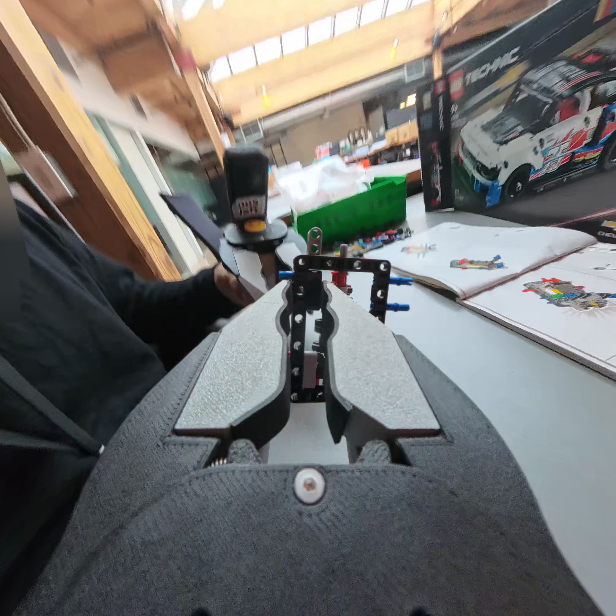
Find the depth of point (239, 37). [cm]
403.6 cm
What's the camera depth reading for point (540, 211) in cm?
39.8 cm
Pick the nearer of point (518, 89) and point (610, 106).
point (610, 106)
Compute the depth of point (57, 488) in camera coordinates. [cm]
18.7 cm
I'm trying to figure out if point (28, 490) or point (509, 511) is closer to the camera. Which?
point (509, 511)
how far between point (57, 488) and point (610, 106)
[cm]
62.5 cm
